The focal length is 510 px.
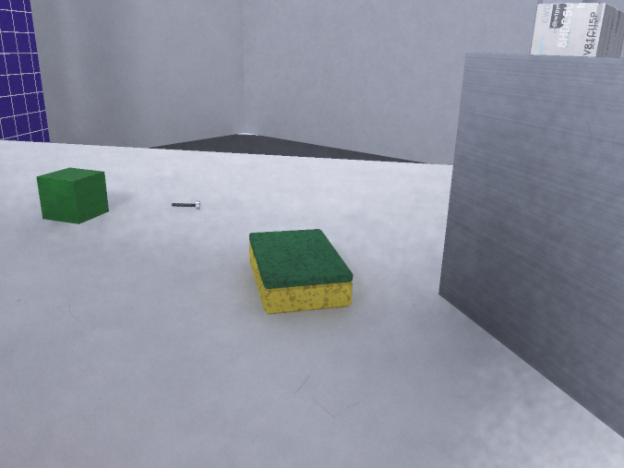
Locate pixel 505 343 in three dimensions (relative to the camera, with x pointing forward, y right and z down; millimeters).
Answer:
(312, 119, 67)

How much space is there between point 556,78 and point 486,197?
3.31 inches

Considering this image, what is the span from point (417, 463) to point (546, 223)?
0.140m

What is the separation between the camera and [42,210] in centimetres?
51.1

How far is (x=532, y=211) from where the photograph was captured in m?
0.279

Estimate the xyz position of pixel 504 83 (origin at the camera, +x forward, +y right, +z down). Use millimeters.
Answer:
(289, 111, -86)

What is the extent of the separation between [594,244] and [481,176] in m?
0.090

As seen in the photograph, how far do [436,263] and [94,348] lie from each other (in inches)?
10.51

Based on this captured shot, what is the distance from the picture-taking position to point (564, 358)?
26.9cm

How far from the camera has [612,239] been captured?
0.766ft

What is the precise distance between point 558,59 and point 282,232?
241 mm

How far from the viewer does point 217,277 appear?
0.397 metres

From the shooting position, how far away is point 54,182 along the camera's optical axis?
0.495 metres

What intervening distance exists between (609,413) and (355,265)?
0.216 m

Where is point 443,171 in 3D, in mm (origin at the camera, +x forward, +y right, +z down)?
(757, 197, -94)

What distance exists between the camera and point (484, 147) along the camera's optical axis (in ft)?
1.021

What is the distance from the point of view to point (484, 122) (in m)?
0.309

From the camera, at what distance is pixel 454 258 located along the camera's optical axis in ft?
1.158
